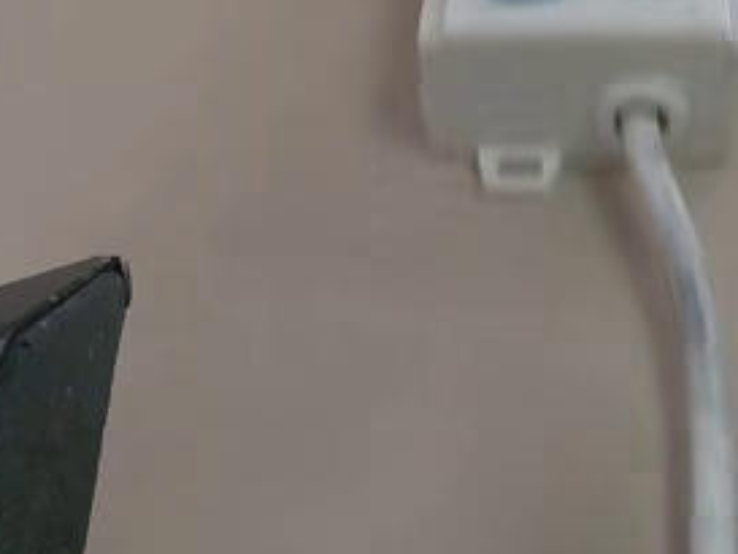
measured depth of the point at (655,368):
180mm
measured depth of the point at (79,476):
90mm
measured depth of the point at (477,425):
176mm
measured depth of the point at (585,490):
168mm
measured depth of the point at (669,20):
179mm
